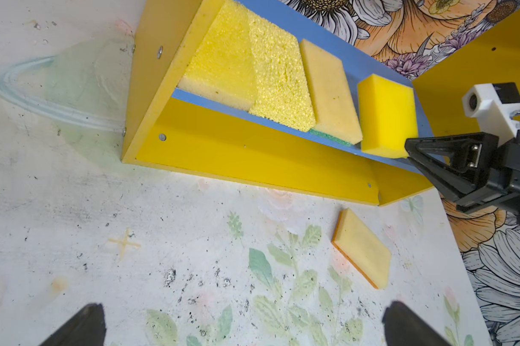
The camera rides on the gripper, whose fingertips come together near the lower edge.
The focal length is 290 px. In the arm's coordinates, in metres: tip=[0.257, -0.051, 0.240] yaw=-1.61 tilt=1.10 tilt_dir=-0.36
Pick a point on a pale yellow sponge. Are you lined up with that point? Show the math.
Pale yellow sponge: at (357, 242)
Where the gripper would land if it went straight down: (110, 338)
Error right in the picture ≈ 0.354 m
Error up in the picture ≈ 0.127 m
Picture right, in the arm's axes = (cos(yaw), sin(yaw)) = (cos(-1.61), sin(-1.61)) = (-0.039, -0.999)
Picture up, in the arm's axes = (-sin(yaw), cos(yaw)) = (0.999, -0.039)
Move = error right × picture right + error up × picture up = 0.354 × (-0.039, -0.999) + 0.127 × (0.999, -0.039) = (0.113, -0.359) m
Goal = tip + move = (0.257, -0.051) + (0.113, -0.359) = (0.370, -0.410) m
Distance to move = √(0.113² + (-0.359)²) = 0.376 m
Lined up (within 0.02 m)? 0.376 ≥ 0.02, so no
